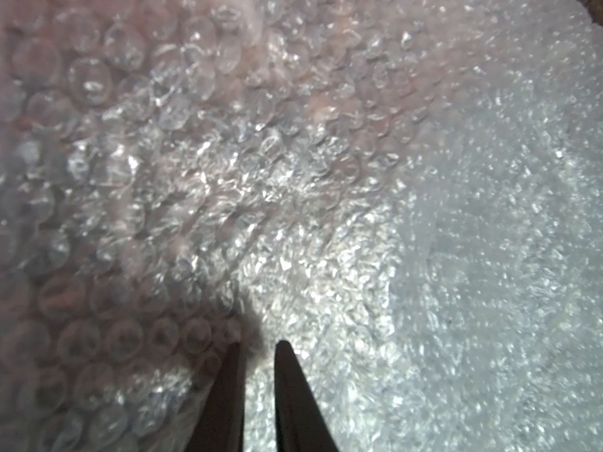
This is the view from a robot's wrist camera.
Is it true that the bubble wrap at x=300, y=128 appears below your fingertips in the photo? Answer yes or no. no
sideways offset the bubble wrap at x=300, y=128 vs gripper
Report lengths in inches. 0.6 in to the right
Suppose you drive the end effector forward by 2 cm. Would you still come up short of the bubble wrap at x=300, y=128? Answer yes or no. yes
